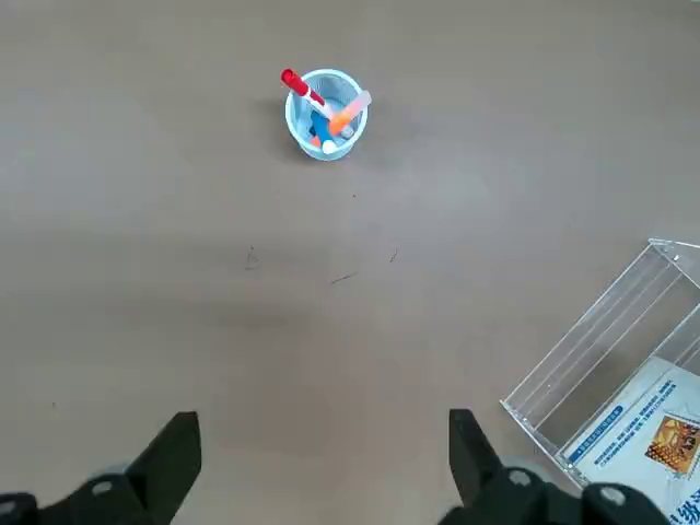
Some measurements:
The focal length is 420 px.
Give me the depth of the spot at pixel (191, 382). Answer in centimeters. 59.9 cm
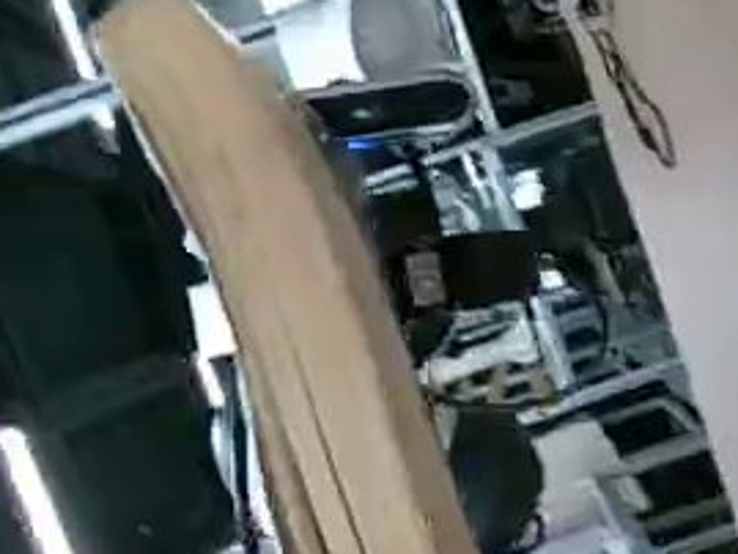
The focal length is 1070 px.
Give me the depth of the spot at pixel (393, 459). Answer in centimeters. 12.5 cm
